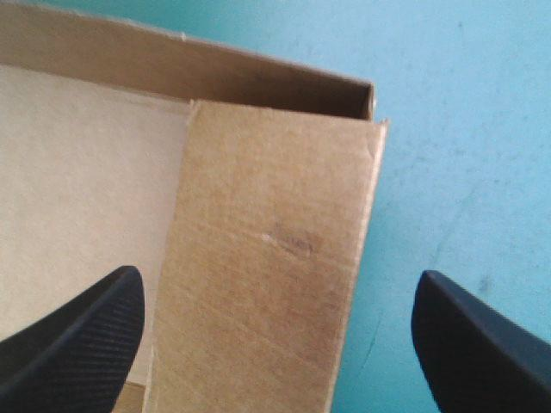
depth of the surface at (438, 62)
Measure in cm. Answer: 24.4 centimetres
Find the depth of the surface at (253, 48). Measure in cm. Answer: 25.4 centimetres
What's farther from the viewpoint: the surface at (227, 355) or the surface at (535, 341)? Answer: The surface at (227, 355)
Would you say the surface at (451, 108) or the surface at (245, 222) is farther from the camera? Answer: The surface at (451, 108)
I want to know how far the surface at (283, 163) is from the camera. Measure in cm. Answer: 15.8 centimetres
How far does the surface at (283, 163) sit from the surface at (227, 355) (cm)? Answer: 8.1 centimetres
